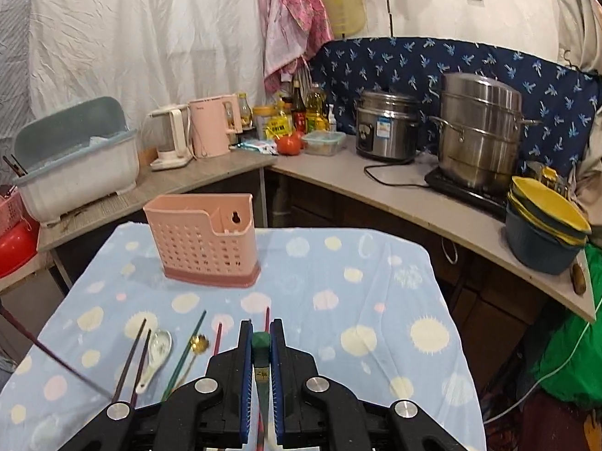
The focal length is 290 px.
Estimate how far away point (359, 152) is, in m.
1.00
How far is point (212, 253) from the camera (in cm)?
46.6
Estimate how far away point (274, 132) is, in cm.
112.2
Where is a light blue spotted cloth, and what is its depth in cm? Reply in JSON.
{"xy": [356, 298], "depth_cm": 43.6}
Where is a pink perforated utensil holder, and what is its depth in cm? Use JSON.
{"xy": [203, 234], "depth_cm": 44.7}
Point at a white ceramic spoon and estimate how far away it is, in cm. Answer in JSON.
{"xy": [159, 346], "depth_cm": 39.1}
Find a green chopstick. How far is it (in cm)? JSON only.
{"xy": [187, 348], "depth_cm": 38.9}
